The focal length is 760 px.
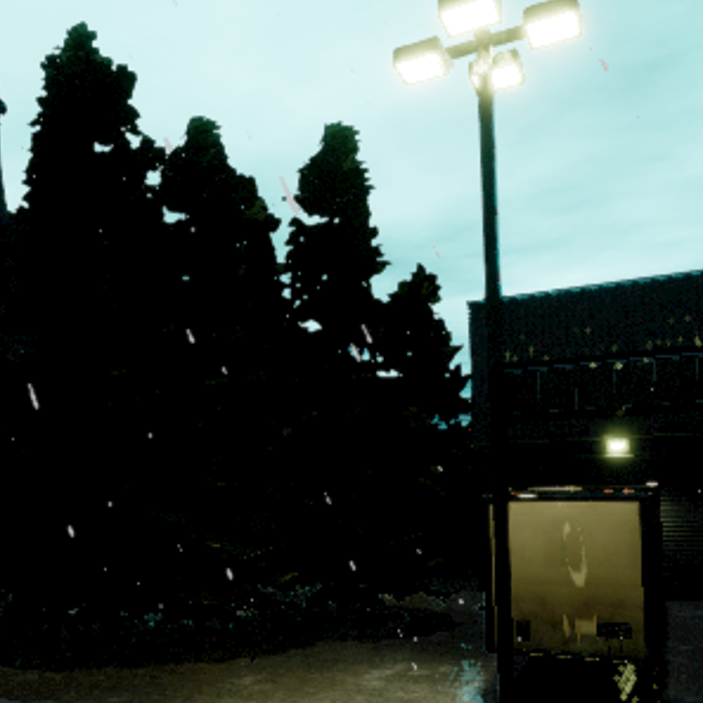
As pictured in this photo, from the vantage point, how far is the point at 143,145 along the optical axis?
63.8 feet

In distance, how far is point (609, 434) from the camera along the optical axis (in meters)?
26.2

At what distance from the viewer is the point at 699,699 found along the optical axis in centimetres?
1325

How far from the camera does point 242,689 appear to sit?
1314 centimetres

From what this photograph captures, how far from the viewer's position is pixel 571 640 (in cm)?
1153

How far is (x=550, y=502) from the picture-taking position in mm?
11974

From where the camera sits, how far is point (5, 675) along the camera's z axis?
45.1 ft
